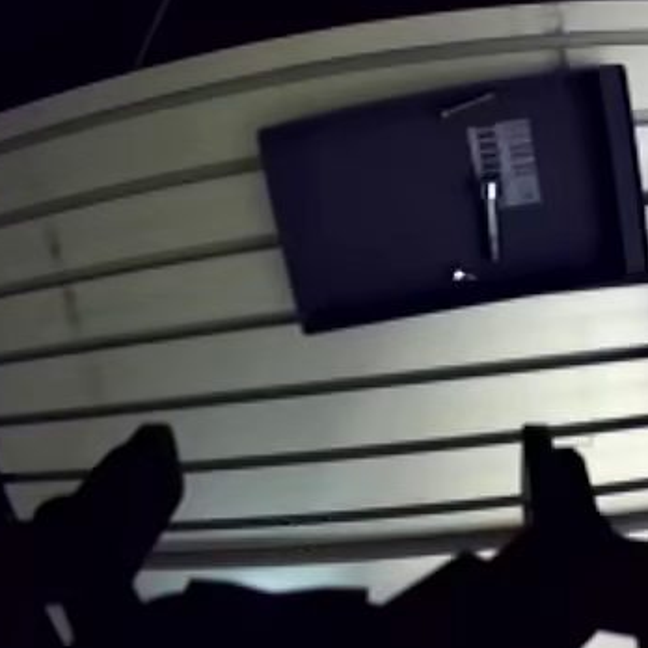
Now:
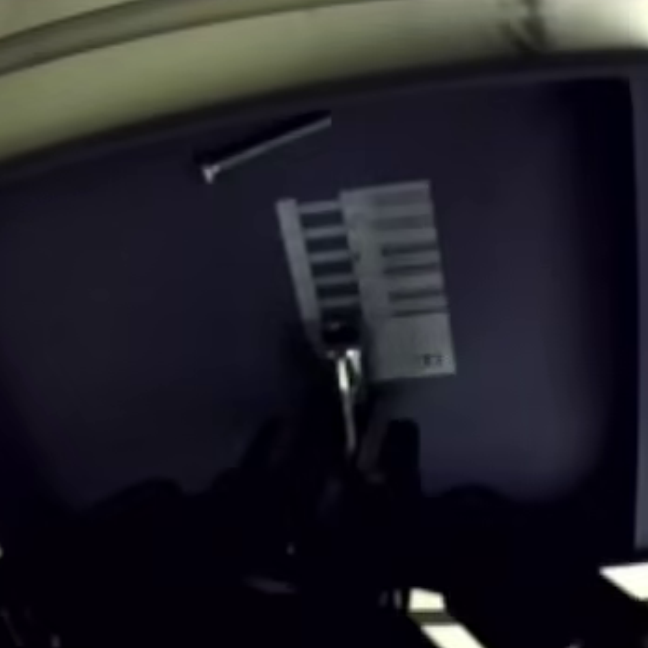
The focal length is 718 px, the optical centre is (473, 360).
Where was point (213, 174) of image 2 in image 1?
[446, 114]
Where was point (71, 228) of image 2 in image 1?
[369, 140]
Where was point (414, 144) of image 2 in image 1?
[522, 104]
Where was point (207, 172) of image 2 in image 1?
[444, 113]
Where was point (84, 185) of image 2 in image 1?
[379, 121]
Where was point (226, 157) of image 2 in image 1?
[452, 107]
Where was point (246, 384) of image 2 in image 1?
[446, 212]
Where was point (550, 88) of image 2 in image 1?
[571, 82]
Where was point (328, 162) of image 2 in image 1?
[489, 112]
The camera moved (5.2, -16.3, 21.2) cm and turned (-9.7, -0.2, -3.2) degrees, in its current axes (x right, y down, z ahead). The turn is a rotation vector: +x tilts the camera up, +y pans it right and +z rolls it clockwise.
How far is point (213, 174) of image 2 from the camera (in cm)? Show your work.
In image 1: (446, 114)
Lens distortion: too large to triangulate
Depth ≈ 14.6 cm
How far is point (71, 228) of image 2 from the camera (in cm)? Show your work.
In image 1: (369, 140)
Lens distortion: too large to triangulate
Depth ≈ 15.9 cm
